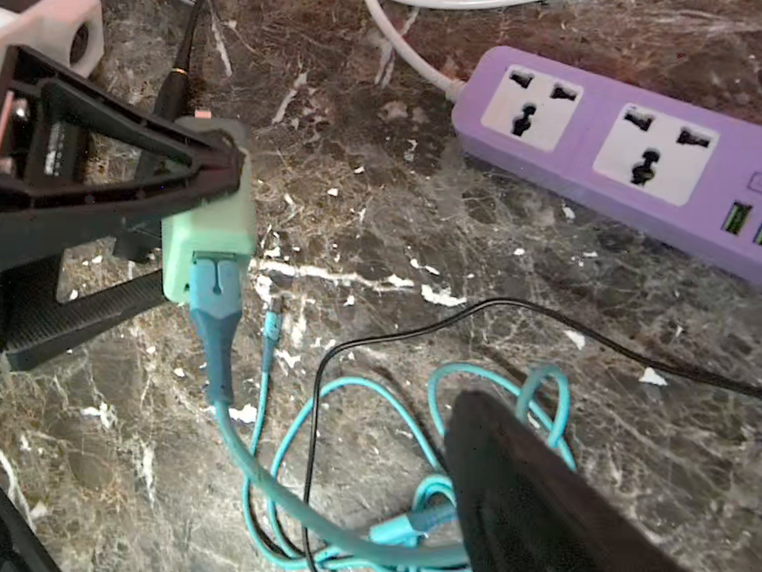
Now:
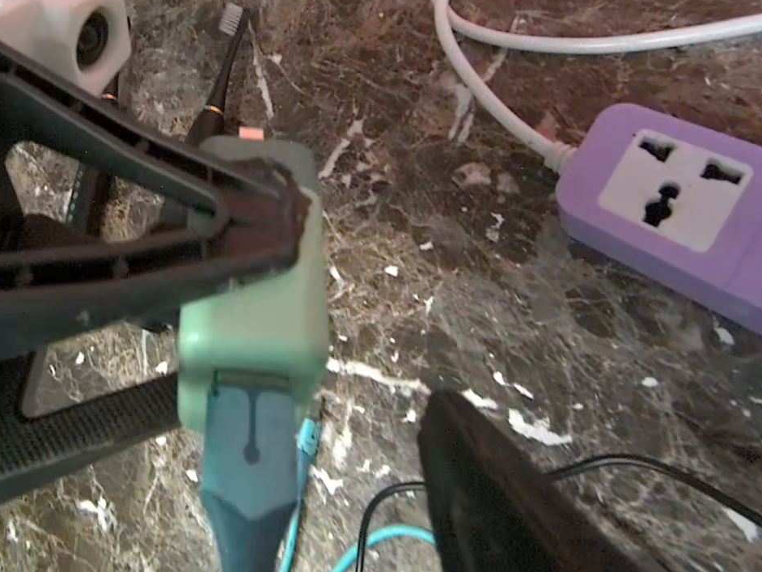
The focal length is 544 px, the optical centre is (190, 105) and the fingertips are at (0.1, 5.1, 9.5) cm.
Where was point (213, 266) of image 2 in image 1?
[194, 191]
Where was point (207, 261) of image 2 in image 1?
[190, 189]
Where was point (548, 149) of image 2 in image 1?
[448, 85]
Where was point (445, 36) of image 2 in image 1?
out of view
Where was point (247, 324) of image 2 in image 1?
[211, 224]
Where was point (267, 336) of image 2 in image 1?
[223, 230]
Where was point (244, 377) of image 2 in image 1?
[210, 254]
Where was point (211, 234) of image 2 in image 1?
[190, 174]
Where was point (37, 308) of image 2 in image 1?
[100, 215]
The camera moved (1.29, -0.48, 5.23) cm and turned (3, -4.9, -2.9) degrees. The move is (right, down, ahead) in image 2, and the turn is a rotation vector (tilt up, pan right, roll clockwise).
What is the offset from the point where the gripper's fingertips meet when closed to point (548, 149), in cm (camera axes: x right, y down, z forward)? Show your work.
Match in image 1: (448, 85)
Lens distortion: small
Corrected for the turn = (448, 85) rotated by (-3, 4.9, 2.9) degrees = (508, 128)
Shift in x = 508 - 548 = -40 px
Pixels from centre = 508 - 190 = 318 px
Depth = (focal length * move right - pixels from centre * move ahead) / shift = (544 * 1.29 - 318 * 5.23) / (-40) = (701.76 - 1663.14) / (-40) = -961.38 / (-40) = 24.0 cm
Right of the camera = (x - centre x) * depth / focal length = (548 - 190) * 24.0 / 544 = 15.8 cm
Down from the camera = (y - centre y) * depth / focal length = (149 - 105) * 24.0 / 544 = 1.9 cm
From the fingertips = (right, down, depth) - fingertips = (15.8, 1.9, 24.0) - (0.1, 5.1, 9.5) = (15.7, -3.2, 14.5) cm
Would the fingertips close on that exact spot? no
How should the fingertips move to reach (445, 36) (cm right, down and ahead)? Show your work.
Match in image 1: out of view, so can't triangulate
Depth by eye: about 28.7 cm
Right of the camera: about 13.4 cm
Down from the camera: about -3.4 cm
From the fingertips = (right, down, depth) - fingertips = (13.4, -3.4, 28.7) - (0.1, 5.1, 9.5) = (13.3, -8.5, 19.2) cm
Would the fingertips close on that exact spot? no
